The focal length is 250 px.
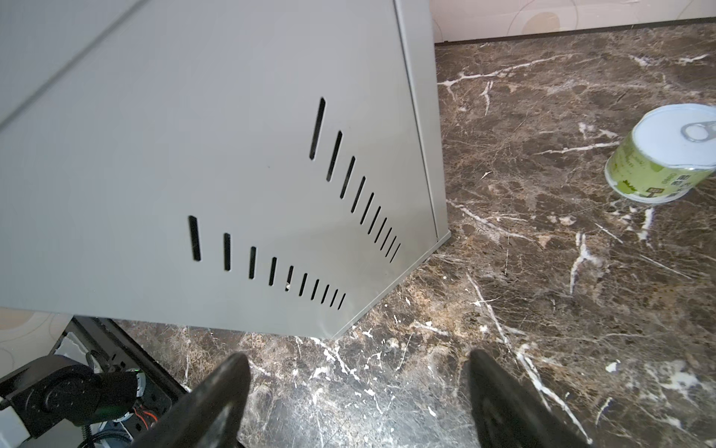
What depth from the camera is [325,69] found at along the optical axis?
0.345ft

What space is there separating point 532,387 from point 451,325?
0.300 feet

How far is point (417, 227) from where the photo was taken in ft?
0.86

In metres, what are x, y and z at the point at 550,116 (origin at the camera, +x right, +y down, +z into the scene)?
(0.280, -0.143, 0.365)

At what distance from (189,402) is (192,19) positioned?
102 millimetres

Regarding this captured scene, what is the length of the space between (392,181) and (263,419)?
35.2 cm

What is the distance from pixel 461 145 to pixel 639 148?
7.54 inches

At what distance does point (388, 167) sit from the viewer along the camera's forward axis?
6.76 inches

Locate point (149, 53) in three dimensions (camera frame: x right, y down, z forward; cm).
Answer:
(-6.0, -4.6, 7.3)

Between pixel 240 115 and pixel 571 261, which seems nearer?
pixel 240 115

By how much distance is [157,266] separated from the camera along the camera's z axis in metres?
0.12

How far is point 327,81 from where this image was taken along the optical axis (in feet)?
0.36

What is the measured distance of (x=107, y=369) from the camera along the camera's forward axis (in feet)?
1.46

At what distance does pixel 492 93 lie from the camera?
0.41m

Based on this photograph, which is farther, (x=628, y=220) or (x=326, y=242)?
(x=628, y=220)

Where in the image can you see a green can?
(662, 155)

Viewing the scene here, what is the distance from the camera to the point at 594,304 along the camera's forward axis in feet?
0.87
